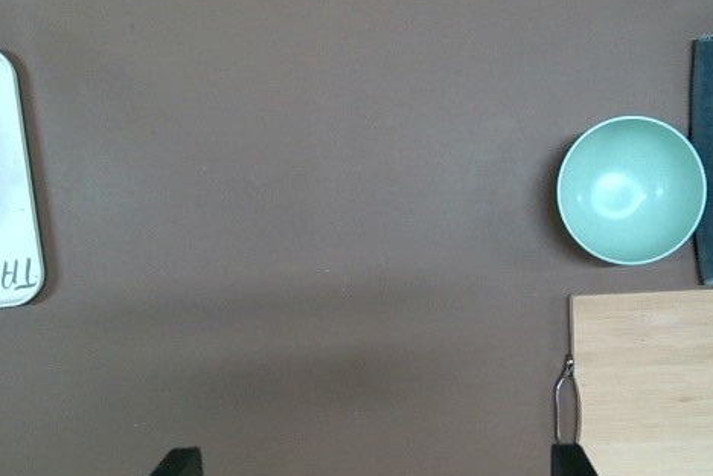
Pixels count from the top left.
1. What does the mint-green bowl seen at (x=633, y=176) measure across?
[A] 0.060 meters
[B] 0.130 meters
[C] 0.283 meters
B
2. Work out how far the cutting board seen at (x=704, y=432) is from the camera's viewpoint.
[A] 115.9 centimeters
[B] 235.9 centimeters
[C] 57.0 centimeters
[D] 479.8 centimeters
C
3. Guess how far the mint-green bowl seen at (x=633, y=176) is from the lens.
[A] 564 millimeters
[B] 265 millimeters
A
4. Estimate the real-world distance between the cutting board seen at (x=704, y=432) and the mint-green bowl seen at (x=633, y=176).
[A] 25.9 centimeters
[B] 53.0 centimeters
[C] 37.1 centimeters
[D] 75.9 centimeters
A
